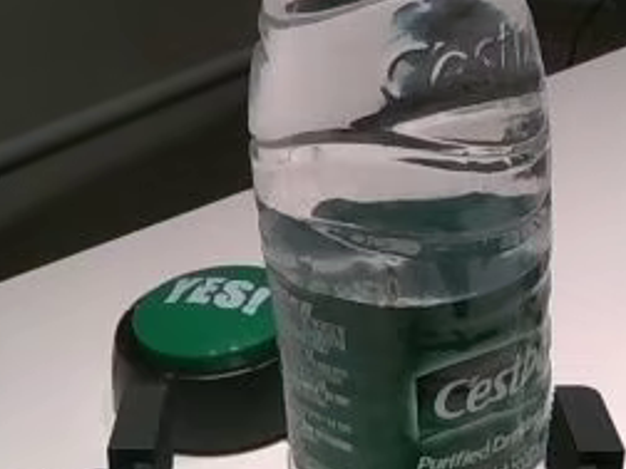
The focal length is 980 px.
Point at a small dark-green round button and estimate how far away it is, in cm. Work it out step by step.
Position in the image: (199, 336)
Edge pixels: (185, 274), (204, 452)
Size in pixels = sqrt((204 - 185)**2 + (452 - 274)**2) = 179 px
Real size ~ 6.7 cm
Distance from the camera = focal length * real size / size in pixels = 980 * 6.7 / 179 = 36.7 cm
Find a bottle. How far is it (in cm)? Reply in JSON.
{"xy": [398, 75], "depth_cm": 18.5}
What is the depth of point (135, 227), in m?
1.11
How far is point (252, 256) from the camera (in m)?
0.48
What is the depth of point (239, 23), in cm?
118.4
